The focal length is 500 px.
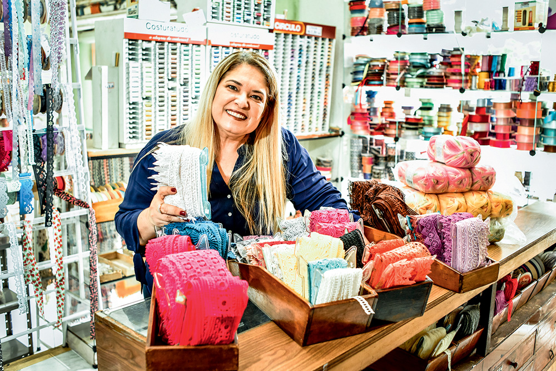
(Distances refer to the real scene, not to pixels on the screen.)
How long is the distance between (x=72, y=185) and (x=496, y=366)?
94.2 inches

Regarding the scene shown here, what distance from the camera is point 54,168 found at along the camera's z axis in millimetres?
2797

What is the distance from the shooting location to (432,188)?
208 cm

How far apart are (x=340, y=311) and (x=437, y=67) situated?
10.1ft

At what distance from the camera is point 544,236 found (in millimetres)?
2242

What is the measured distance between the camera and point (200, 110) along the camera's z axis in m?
2.05

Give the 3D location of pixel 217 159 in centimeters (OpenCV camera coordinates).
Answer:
(-25, -11, 209)

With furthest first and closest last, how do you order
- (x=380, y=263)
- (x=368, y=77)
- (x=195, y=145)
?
(x=368, y=77)
(x=195, y=145)
(x=380, y=263)

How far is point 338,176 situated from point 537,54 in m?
1.96

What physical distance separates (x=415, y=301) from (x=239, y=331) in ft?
1.64

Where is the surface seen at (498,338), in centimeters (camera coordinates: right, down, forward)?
(92, 64, 209)

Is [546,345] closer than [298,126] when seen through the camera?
Yes

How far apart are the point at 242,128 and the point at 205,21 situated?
184cm

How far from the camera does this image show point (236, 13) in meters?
3.71

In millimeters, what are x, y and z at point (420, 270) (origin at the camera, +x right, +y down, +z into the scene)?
(390, 232, 1370)

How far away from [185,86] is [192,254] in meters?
2.61

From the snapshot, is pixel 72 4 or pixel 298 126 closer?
pixel 72 4

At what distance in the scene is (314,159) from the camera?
481 centimetres

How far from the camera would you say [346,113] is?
4.59m

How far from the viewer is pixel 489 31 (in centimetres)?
359

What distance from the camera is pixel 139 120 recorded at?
3.37 meters

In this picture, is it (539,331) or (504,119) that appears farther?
(504,119)

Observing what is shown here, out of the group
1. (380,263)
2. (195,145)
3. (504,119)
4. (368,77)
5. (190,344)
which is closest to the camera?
(190,344)
